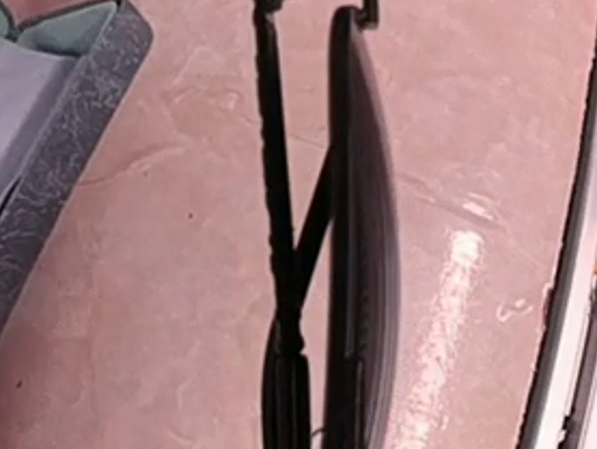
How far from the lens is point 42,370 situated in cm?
22.6

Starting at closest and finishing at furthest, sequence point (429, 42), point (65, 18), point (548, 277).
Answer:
point (65, 18)
point (548, 277)
point (429, 42)

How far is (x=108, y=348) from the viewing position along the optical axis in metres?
0.232

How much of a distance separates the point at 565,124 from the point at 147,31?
0.171 metres

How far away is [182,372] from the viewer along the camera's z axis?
9.22 inches

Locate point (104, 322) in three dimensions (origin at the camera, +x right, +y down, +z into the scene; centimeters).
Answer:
(-6.1, 3.1, 23.4)

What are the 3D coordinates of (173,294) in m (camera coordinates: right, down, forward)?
(-0.040, 0.022, 0.241)

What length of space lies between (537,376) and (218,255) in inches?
4.70

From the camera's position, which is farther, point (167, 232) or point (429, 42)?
point (429, 42)

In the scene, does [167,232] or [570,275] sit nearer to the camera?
[167,232]

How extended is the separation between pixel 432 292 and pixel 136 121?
4.61 inches

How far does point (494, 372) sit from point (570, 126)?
10.7cm

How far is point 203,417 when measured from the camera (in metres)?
0.231

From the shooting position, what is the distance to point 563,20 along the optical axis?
1.015 ft

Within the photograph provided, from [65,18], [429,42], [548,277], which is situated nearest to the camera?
[65,18]

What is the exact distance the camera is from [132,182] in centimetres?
25.0

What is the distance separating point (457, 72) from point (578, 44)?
0.063 metres

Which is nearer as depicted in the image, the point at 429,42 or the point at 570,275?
the point at 570,275

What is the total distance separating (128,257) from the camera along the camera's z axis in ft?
0.795

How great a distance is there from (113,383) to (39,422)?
26mm

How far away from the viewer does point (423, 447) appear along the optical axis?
0.788 feet

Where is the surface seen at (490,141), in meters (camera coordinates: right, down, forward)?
(0.073, -0.031, 0.282)

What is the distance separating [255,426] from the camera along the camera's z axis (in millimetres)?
233
